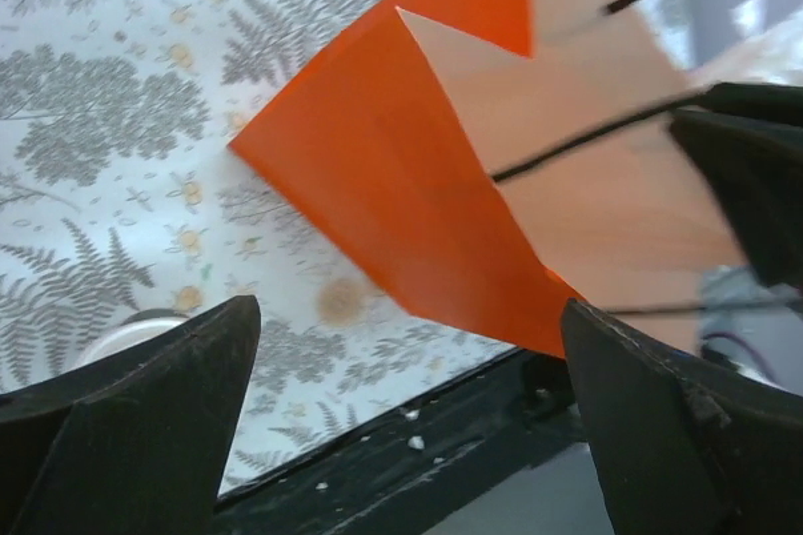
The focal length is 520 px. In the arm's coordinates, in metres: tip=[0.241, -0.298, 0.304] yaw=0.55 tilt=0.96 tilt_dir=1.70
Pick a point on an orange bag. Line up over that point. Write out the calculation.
Orange bag: at (489, 57)
Where the gripper would land: (228, 262)
Error right in the picture ≈ 0.033 m
Error up in the picture ≈ 0.079 m
Picture right, in the arm's axes = (cos(yaw), sin(yaw)) = (cos(0.55), sin(0.55)) = (0.853, 0.523)
Picture up, in the arm's axes = (-sin(yaw), cos(yaw)) = (-0.523, 0.853)
Move = error right × picture right + error up × picture up = 0.033 × (0.853, 0.523) + 0.079 × (-0.523, 0.853) = (-0.013, 0.085) m
Goal = tip + move = (0.241, -0.298) + (-0.013, 0.085) = (0.228, -0.213) m
Length of the move = √((-0.013)² + 0.085²) = 0.086 m
Lined up before the move (within 0.02 m)? 0.086 ≥ 0.02, so no
